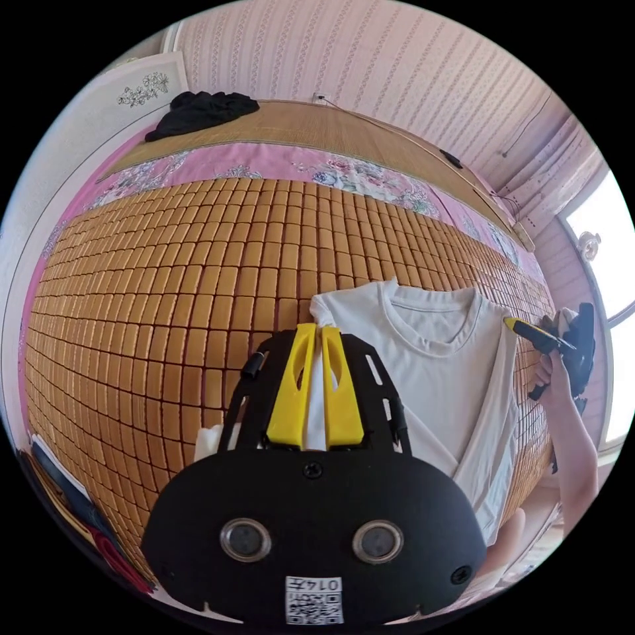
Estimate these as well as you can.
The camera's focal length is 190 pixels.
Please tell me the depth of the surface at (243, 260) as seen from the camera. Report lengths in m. Depth: 0.204 m.
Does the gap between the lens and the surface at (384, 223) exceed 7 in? Yes.
